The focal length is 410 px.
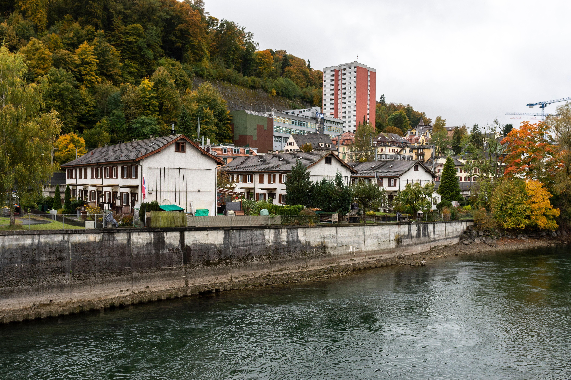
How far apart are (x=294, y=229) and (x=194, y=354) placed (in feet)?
59.1

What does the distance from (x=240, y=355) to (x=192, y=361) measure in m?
2.32

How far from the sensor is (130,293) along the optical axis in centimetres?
2714

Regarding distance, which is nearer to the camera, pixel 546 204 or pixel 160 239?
pixel 160 239

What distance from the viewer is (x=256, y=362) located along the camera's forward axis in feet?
64.7

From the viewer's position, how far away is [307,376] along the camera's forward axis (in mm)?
18578

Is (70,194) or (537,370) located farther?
(70,194)

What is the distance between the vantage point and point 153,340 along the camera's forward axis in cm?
2142

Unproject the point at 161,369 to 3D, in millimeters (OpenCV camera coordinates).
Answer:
(-5575, 8092, 18562)

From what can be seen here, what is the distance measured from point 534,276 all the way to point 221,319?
2929 cm

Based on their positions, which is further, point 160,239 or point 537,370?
point 160,239

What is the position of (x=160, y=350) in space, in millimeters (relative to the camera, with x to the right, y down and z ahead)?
(-6208, 7943, 20422)

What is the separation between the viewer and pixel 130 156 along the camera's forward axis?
39.0 meters

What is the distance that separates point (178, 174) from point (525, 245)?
46396mm

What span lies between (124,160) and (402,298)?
27.0 meters

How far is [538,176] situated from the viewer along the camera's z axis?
6041cm

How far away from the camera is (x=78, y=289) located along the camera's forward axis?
25.3 meters

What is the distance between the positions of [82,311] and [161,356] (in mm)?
8102

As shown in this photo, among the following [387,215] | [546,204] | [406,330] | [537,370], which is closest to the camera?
[537,370]

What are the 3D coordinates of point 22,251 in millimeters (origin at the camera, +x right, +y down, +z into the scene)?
(-15170, 3558, 23750)

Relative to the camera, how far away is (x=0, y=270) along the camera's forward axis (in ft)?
75.2

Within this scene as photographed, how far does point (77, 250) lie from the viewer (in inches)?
1008

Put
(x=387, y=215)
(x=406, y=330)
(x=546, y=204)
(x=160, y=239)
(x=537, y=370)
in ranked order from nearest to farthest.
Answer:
(x=537, y=370), (x=406, y=330), (x=160, y=239), (x=387, y=215), (x=546, y=204)
